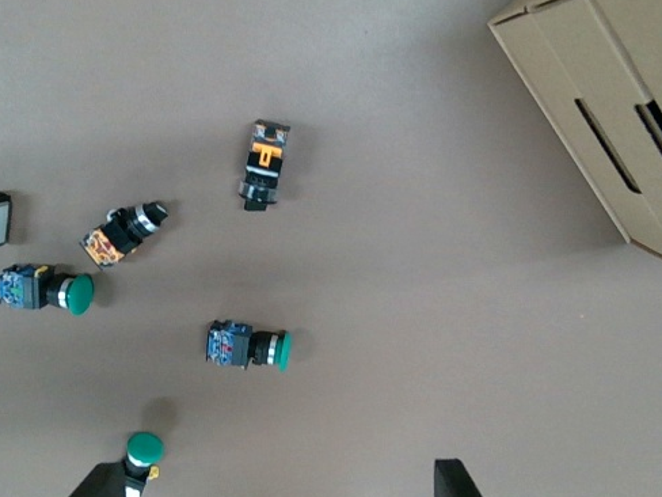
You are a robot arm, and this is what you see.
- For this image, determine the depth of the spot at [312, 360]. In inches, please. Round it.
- 21 inches
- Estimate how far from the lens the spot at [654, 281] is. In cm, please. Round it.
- 51 centimeters
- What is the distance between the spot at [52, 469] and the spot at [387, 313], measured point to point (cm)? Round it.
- 41 centimeters
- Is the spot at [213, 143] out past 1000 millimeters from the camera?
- No
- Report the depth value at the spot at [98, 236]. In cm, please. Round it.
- 46 centimeters
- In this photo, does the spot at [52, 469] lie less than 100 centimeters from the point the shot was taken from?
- Yes
